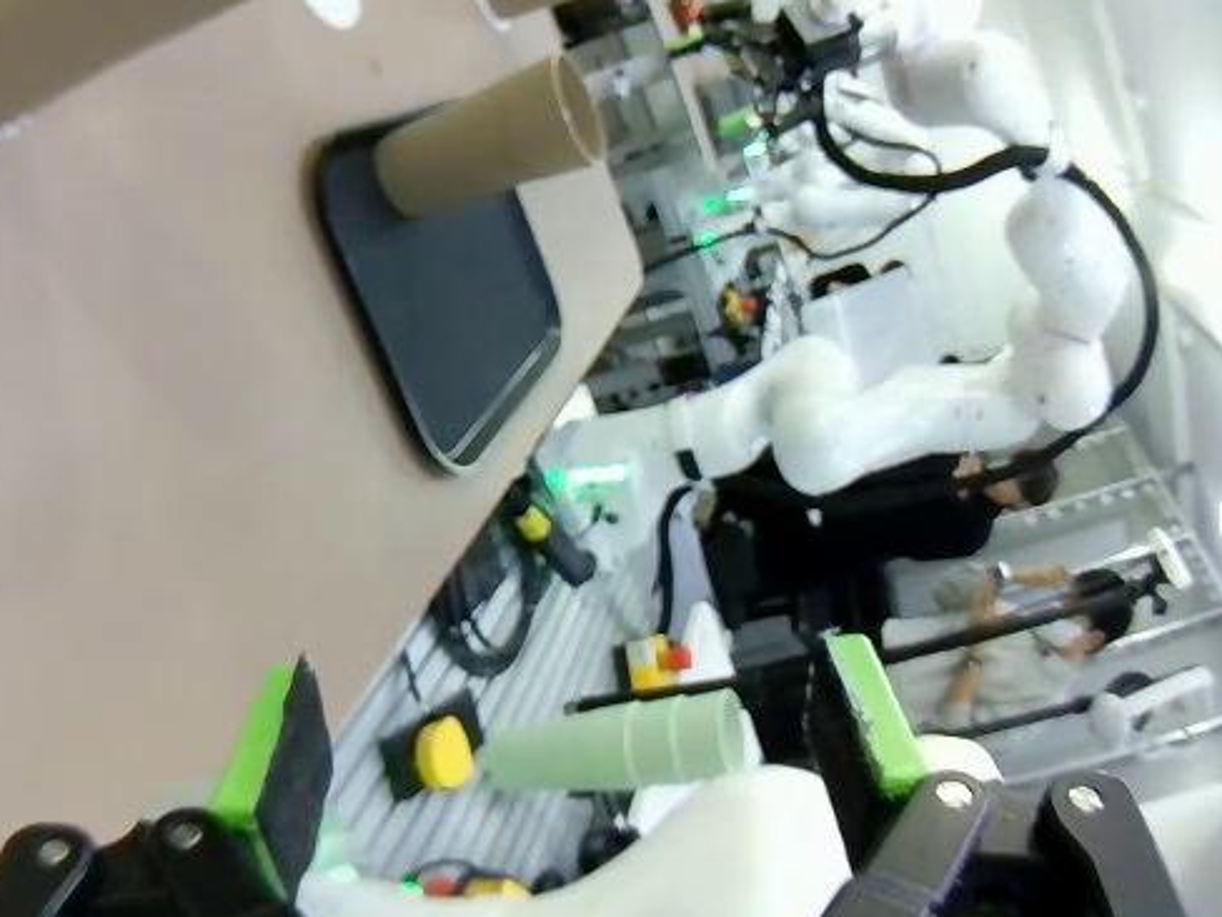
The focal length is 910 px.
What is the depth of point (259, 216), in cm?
54.0
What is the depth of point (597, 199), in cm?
118.1
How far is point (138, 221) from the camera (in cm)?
44.5
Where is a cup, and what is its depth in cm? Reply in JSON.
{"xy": [522, 129], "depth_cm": 61.5}
